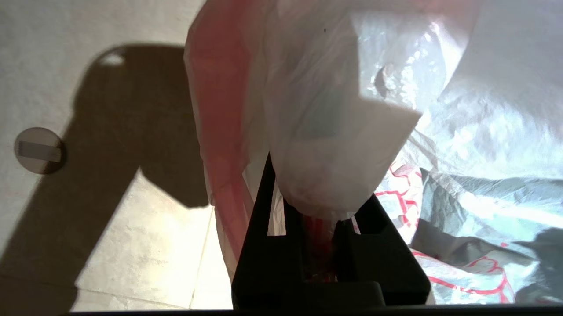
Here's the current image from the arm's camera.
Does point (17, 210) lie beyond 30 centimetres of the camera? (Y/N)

Y

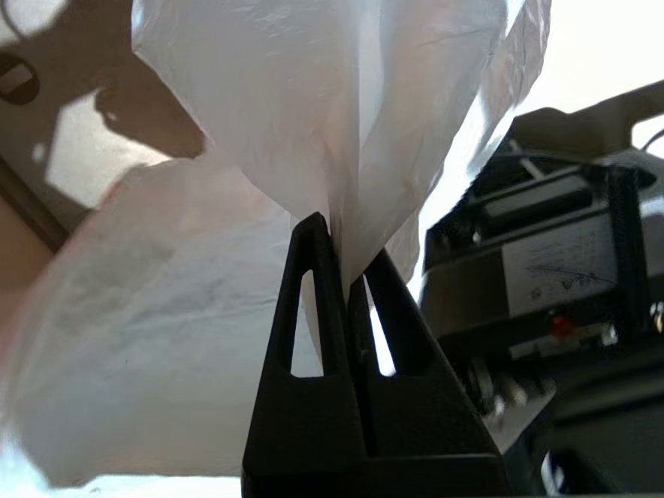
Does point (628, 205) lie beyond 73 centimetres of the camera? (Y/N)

N

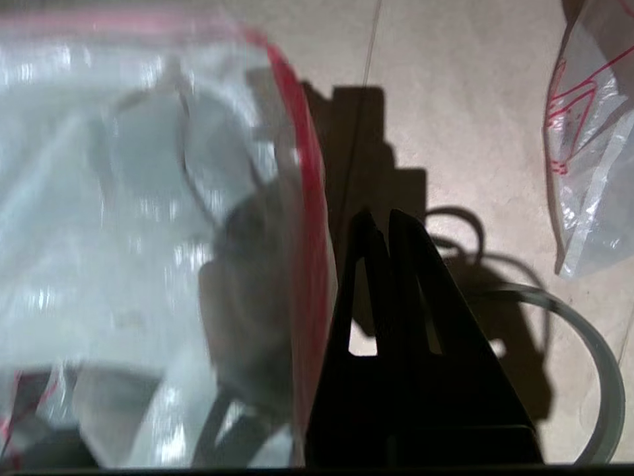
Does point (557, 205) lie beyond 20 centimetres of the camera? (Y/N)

Y

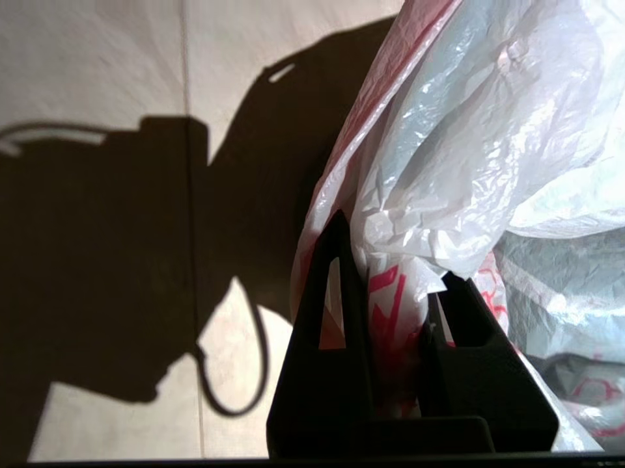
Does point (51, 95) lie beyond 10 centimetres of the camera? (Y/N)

Y

